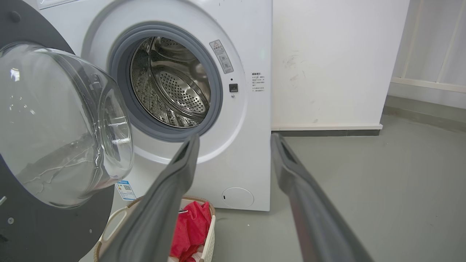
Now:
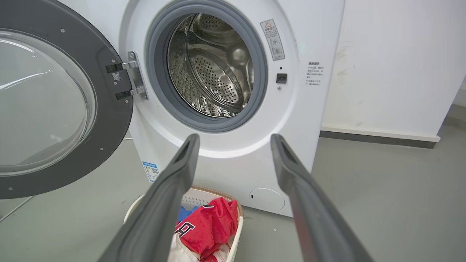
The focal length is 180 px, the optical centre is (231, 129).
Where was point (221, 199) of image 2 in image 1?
[194, 203]
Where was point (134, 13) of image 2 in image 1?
[94, 38]
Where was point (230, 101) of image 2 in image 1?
[198, 112]
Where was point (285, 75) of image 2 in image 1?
[236, 84]
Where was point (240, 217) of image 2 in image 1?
[212, 216]
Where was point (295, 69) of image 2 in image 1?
[243, 79]
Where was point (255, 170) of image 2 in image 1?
[223, 171]
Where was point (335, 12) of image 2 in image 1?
[266, 33]
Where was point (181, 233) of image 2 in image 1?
hidden
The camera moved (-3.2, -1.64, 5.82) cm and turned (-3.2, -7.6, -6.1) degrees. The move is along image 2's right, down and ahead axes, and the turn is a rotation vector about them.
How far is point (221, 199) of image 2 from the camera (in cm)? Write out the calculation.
Same point in image 1: (194, 203)
Lens distortion: small
Corrected for the turn = (194, 203) rotated by (3.2, 7.6, 6.1) degrees = (212, 187)
Disparity in y = 187 − 199 = -12 px
Pixels from centre = 187 − 129 = 58 px
Depth = (focal length × move down − pixels from centre × move ahead) ÷ disparity = (180 × (-1.64) − 58 × 5.82) ÷ (-12) = (-295.2 − 337.56) ÷ (-12) = -632.76 ÷ (-12) = 52.7 cm
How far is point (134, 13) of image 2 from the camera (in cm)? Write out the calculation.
Same point in image 1: (94, 38)
Lens distortion: small
Corrected for the turn = (94, 38) rotated by (3.2, 7.6, 6.1) degrees = (135, 21)
Disparity in y = 21 − 13 = 8 px, too small to triangulate
Depth by eye ≈ 44.5 cm
